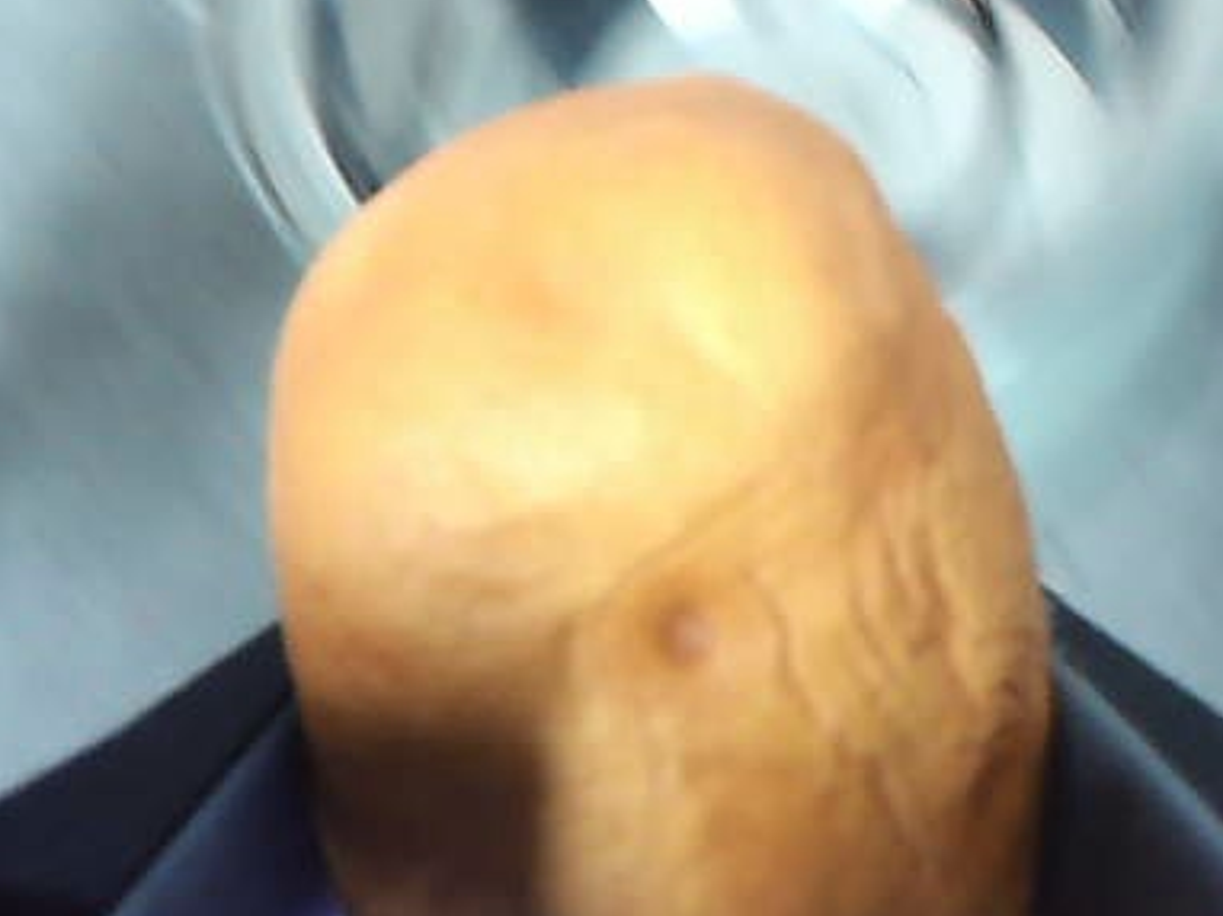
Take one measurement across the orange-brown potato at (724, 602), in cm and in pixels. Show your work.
Physical size ≈ 5.2 cm
Opposite edges: (289, 652), (1033, 567)
Apparent size = √((1033 − 289)² + (652 − 567)²) = 749 px
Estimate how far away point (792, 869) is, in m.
0.09
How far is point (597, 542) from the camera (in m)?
0.09
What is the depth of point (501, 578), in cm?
8.8
